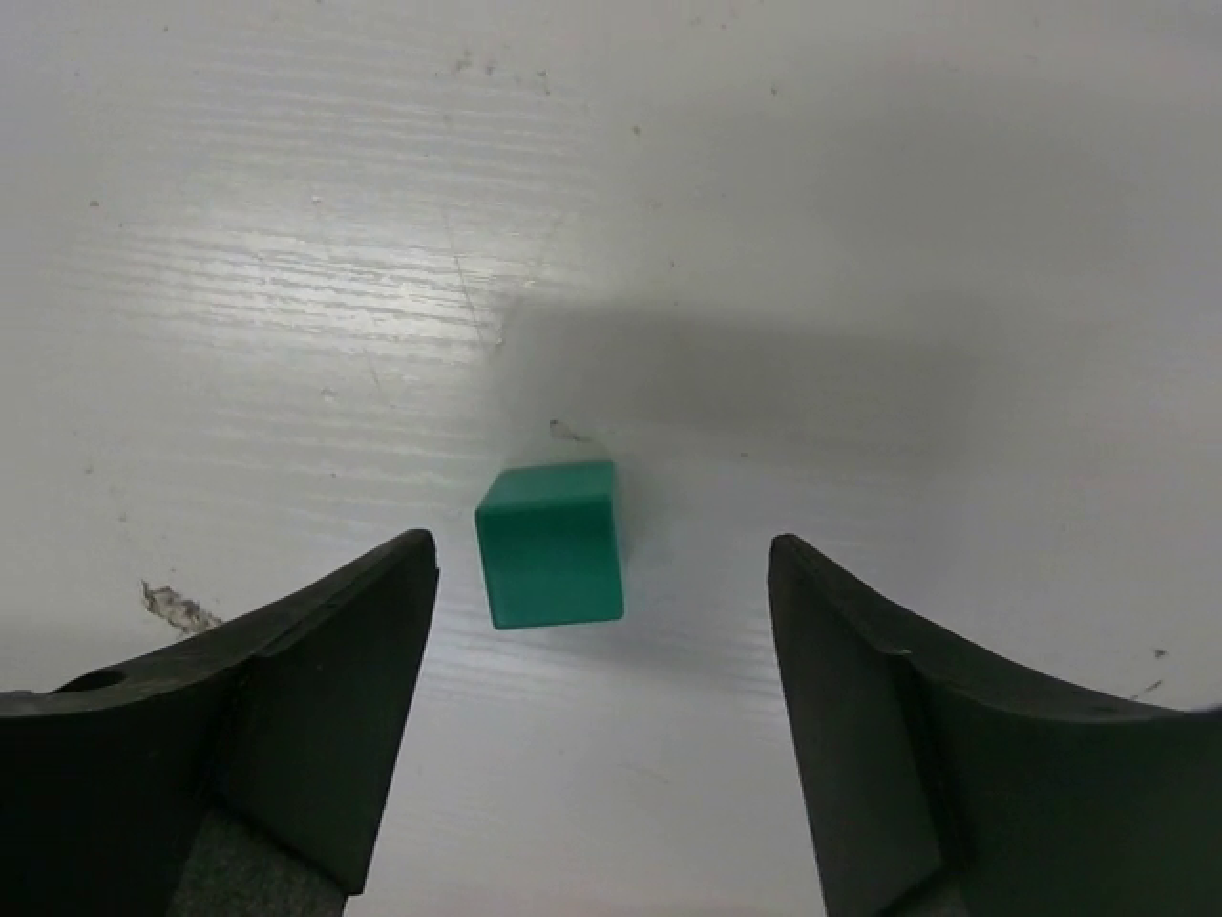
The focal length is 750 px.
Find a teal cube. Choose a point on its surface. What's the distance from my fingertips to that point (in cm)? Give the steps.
Where the fingertips would meet: at (598, 549), depth ≈ 14.9 cm
Teal cube: at (548, 545), depth ≈ 16.1 cm
Ahead = object depth - fingertip depth = 16.1 - 14.9 = 1.2 cm
Right of the fingertips ≈ -1.1 cm
Down from the fingertips ≈ 0.1 cm
Total distance = sqrt(ahead^2 + right^2 + down^2) = sqrt(1.2^2 + (-1.1)^2 + 0.1^2) = 1.6 cm
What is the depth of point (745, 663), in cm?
20.1
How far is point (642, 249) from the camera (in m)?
0.174
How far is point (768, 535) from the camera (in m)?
0.192
